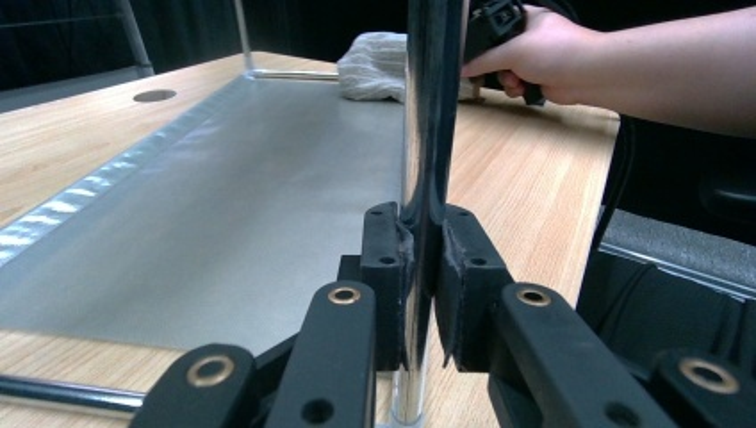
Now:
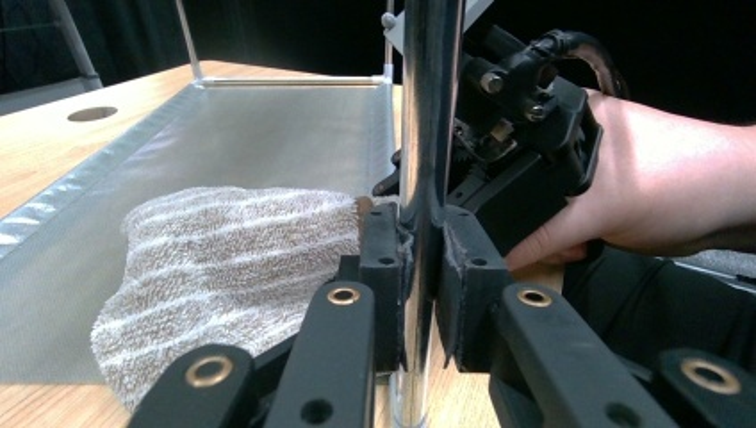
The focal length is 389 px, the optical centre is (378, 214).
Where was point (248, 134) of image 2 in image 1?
[288, 126]
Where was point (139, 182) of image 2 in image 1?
[187, 164]
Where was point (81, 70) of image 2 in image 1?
[136, 59]
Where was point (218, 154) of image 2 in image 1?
[259, 143]
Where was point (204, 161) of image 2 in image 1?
[246, 149]
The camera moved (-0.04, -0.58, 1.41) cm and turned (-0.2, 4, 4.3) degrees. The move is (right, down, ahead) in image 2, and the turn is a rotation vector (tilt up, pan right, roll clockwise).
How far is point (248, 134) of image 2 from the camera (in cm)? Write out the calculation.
In image 1: (288, 126)
Lens distortion: small
Without the rotation = (288, 126) rotated by (0.2, -4, -4.3) degrees = (252, 131)
Shift in x = 252 - 248 = 4 px, too small to triangulate
Depth: about 39.5 cm
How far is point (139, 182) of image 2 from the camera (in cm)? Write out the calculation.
In image 1: (187, 164)
Lens distortion: small
Without the rotation = (187, 164) rotated by (0.2, -4, -4.3) degrees = (149, 177)
Shift in x = 149 - 139 = 10 px
Pixels from centre = 149 - 378 = -229 px
Depth = (focal length * move right - pixels from centre * move ahead) / shift = (389 * (-0.04) - (-229) * 1.41) / 10 = (-15.56 - (-322.89)) / 10 = 307.33 / 10 = 30.7 cm
